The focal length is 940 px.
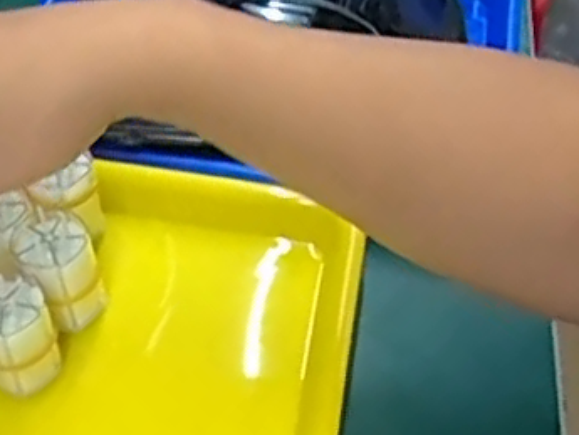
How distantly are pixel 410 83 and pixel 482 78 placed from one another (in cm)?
2.9

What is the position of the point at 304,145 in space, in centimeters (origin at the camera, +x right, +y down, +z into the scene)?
(0.6, -3.1, 40.3)

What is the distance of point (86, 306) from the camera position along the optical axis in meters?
0.504

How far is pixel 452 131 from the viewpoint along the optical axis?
1.282 ft

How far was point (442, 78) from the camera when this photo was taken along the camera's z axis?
1.279ft

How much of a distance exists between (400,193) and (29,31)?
0.169m

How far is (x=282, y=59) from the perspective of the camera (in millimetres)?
384

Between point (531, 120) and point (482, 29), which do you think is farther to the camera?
point (482, 29)

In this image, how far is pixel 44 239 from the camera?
474 millimetres

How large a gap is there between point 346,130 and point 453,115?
0.147 ft

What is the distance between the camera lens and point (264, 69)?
37.9 cm

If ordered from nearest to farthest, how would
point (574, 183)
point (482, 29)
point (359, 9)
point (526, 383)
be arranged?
point (574, 183), point (526, 383), point (359, 9), point (482, 29)

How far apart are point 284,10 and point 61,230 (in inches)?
8.86

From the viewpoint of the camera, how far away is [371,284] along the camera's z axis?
1.753 ft

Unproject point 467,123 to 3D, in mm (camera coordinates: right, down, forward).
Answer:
(73, -38, 388)

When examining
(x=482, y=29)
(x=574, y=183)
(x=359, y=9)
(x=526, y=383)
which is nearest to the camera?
(x=574, y=183)

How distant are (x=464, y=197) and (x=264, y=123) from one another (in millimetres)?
89

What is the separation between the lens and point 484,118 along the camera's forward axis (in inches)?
15.21

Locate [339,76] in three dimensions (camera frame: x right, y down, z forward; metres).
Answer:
(0.021, -0.059, 0.392)

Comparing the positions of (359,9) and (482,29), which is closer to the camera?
(359,9)

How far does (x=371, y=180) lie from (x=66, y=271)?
16.8cm

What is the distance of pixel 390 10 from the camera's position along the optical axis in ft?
2.073

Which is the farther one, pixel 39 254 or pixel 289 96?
pixel 39 254
